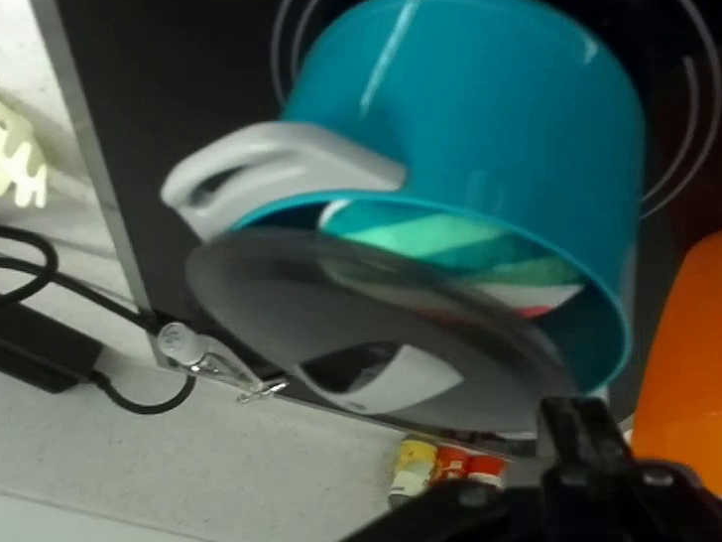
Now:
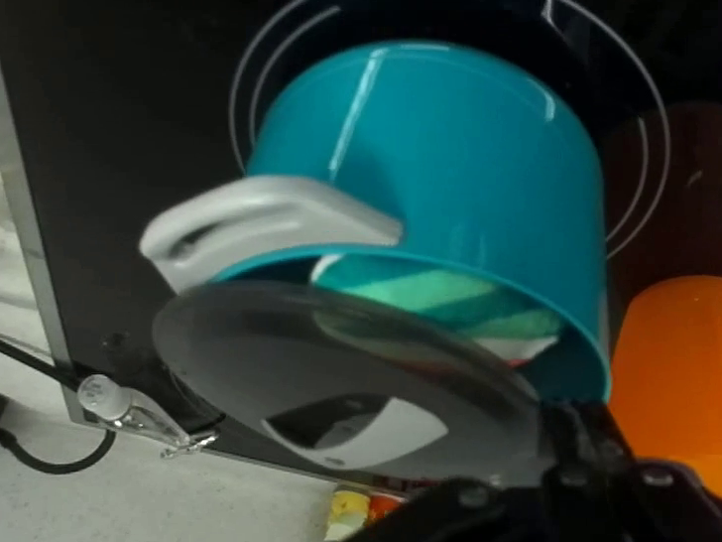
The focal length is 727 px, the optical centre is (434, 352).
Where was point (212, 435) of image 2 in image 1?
[283, 382]
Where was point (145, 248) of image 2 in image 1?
[167, 196]
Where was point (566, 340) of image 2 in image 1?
[588, 292]
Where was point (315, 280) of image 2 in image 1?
[323, 226]
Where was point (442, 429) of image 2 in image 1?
[457, 378]
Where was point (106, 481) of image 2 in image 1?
[191, 423]
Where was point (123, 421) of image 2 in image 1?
[200, 366]
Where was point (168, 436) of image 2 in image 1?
[242, 382]
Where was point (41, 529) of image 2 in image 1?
[133, 465]
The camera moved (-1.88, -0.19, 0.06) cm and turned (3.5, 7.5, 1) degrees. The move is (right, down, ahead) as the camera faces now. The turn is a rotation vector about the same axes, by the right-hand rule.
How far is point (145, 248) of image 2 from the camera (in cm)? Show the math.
Match in image 1: (167, 196)
Lens distortion: small
Corrected for the turn = (167, 196) rotated by (-3.5, -7.5, -1) degrees = (54, 240)
Disparity in x = 54 - 145 = -91 px
Pixels from centre = 54 - 434 = -380 px
Depth = (focal length · move right - pixels from centre · move ahead) / disparity = (727 · (-1.88) - (-380) · 0.06) / (-91) = (-1366.76 - (-22.8)) / (-91) = -1343.96 / (-91) = 14.8 cm
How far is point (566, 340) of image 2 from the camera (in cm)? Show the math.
Match in image 1: (588, 292)
Lens distortion: small
Corrected for the turn = (588, 292) rotated by (-3.5, -7.5, -1) degrees = (490, 336)
Disparity in x = 490 - 566 = -76 px
Pixels from centre = 490 - 434 = 56 px
Depth = (focal length · move right - pixels from centre · move ahead) / disparity = (727 · (-1.88) - 56 · 0.06) / (-76) = (-1366.76 - 3.36) / (-76) = -1370.12 / (-76) = 18.0 cm
